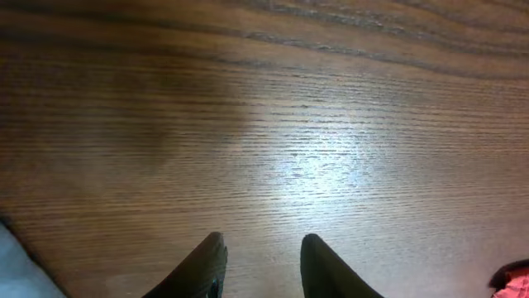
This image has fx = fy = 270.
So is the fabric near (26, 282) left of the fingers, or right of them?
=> Pretty sure it's left.
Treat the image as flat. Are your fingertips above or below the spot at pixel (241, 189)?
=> In the image, the fingertips are below the spot at pixel (241, 189).
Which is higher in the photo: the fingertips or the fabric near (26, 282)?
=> In the photo, the fingertips appear higher than the fabric near (26, 282).
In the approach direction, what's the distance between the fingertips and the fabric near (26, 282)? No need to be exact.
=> Looks like 0.01 meters.
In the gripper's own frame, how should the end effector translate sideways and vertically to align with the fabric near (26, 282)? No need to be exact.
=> Move 0.11 meters to the left and 0.03 meters down.
